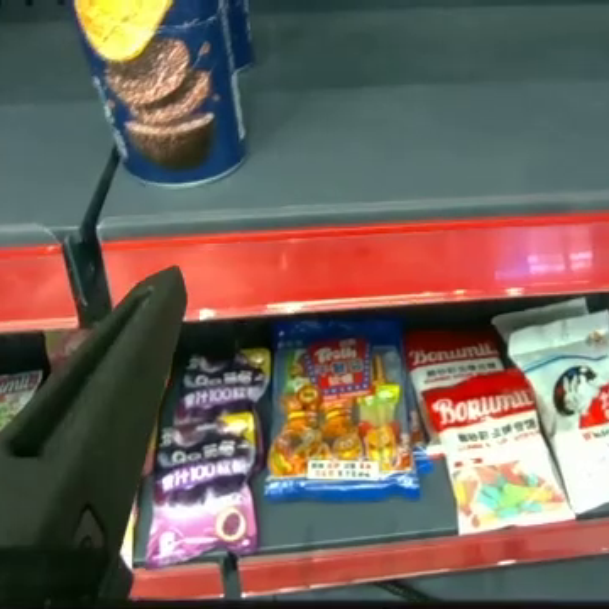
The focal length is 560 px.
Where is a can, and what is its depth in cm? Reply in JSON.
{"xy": [156, 48], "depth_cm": 23.5}
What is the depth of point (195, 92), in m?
0.253
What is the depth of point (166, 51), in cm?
23.7
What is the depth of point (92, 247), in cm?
26.4
